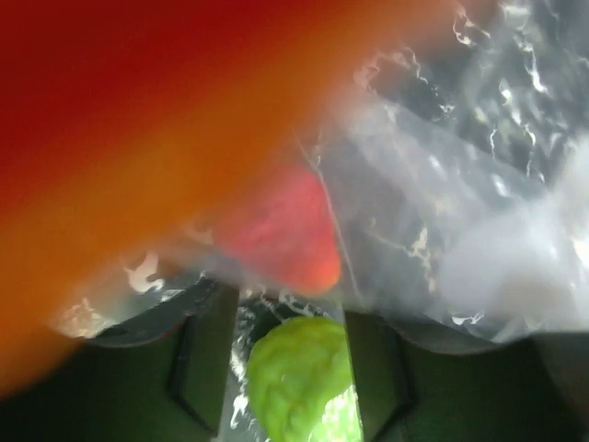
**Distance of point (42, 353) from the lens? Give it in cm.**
3.7

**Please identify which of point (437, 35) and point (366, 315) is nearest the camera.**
point (366, 315)

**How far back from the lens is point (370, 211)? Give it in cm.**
24.2

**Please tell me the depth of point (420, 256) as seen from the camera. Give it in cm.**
25.8

